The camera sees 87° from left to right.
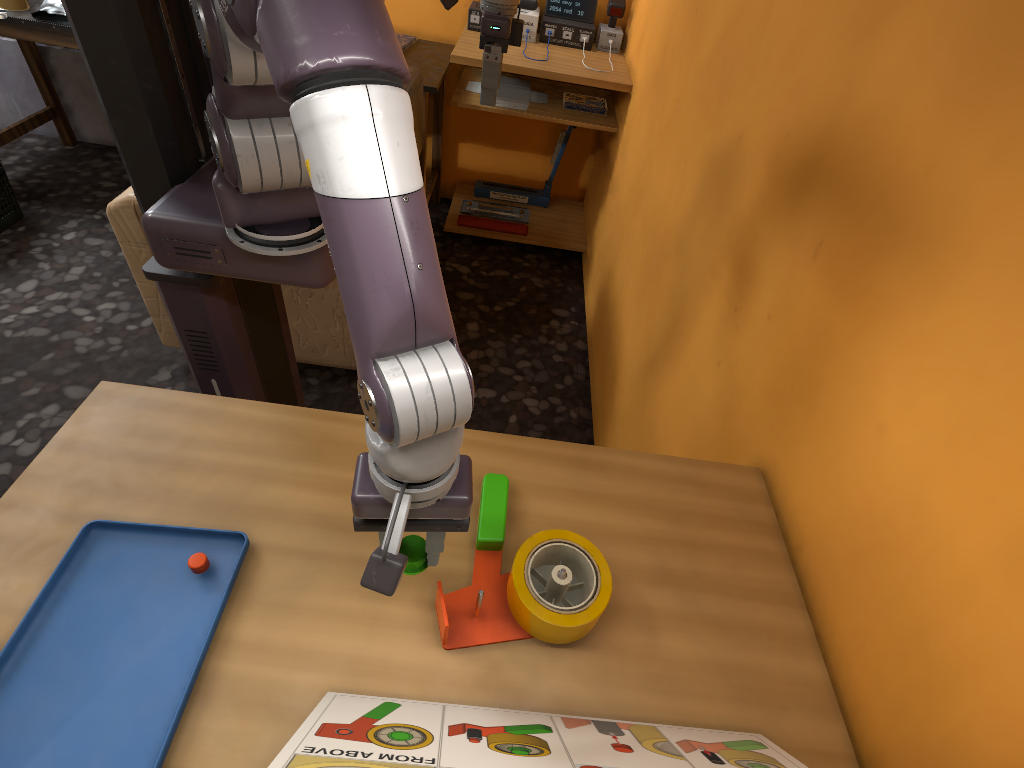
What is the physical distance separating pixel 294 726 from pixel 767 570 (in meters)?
0.55

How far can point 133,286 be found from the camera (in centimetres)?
213.0

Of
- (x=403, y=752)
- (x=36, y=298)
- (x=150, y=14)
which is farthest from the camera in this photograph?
(x=36, y=298)

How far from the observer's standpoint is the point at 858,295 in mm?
620

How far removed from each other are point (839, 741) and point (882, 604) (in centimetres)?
14.6

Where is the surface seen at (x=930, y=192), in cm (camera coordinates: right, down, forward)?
(41.8, -19.1, 53.5)

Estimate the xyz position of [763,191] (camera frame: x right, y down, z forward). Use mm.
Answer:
(416, -319, 886)

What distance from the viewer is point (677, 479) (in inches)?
29.09

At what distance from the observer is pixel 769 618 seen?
2.019ft

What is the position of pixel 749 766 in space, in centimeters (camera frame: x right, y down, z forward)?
(19.5, 31.4, 44.0)

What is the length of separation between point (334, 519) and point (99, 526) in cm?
24.2

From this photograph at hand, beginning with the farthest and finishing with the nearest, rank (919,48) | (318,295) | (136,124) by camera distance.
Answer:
(318,295), (136,124), (919,48)

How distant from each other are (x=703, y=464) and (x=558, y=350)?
4.812 feet

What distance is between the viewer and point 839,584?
0.59 m

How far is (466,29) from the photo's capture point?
2.29 meters

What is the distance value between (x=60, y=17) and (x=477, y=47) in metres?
1.55

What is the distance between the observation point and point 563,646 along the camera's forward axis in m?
0.56

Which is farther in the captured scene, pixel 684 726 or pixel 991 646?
pixel 684 726

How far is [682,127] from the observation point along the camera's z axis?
1.37 m

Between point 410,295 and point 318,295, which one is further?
point 318,295

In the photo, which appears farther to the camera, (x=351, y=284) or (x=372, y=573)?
(x=372, y=573)

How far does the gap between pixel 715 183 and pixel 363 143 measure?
3.239 feet

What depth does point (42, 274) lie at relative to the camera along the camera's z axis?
210.7 centimetres
